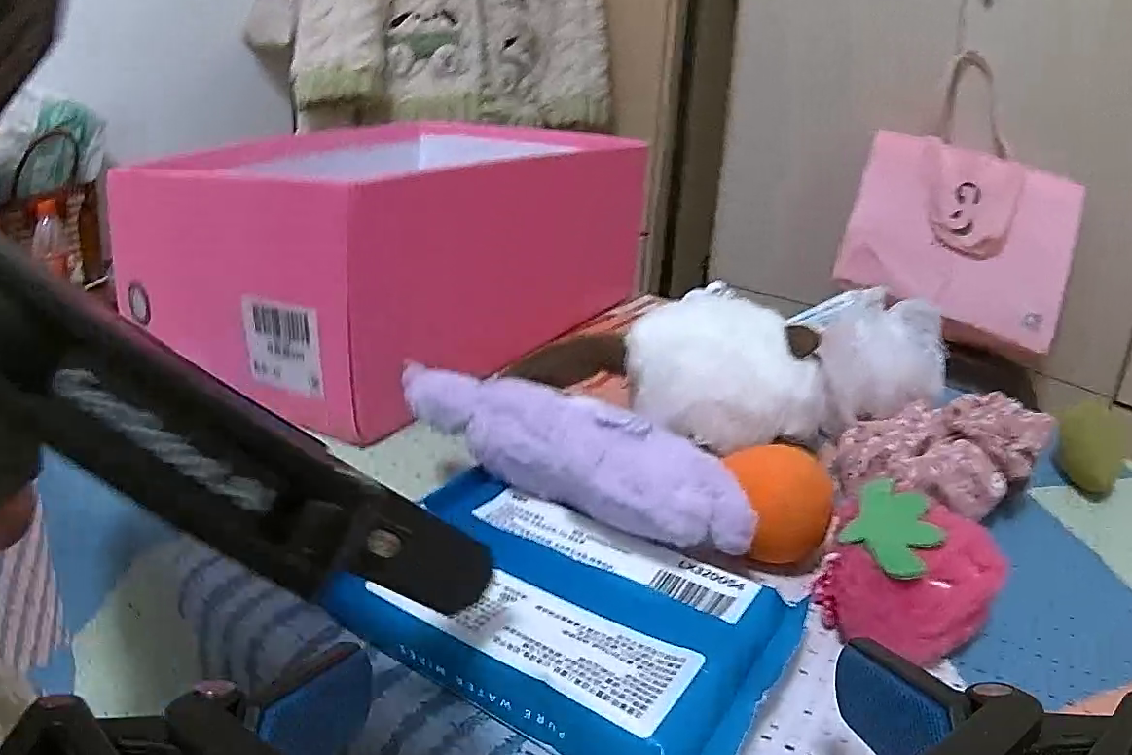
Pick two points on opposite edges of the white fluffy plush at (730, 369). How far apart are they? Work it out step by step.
Physical size ~ 7.3 cm
Endpoints: (631, 385), (812, 357)
Size in pixels = sqrt((812 - 631)**2 + (385 - 357)**2) = 183 px
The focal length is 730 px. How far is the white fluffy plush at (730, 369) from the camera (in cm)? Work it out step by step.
Depth = focal length * physical size / size in pixels = 730 * 7.3 / 183 = 29.1 cm
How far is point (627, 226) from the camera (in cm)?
46.6
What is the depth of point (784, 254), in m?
1.10
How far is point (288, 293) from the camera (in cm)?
26.7
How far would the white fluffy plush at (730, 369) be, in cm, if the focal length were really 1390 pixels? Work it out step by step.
Depth = focal length * physical size / size in pixels = 1390 * 7.3 / 183 = 55.4 cm
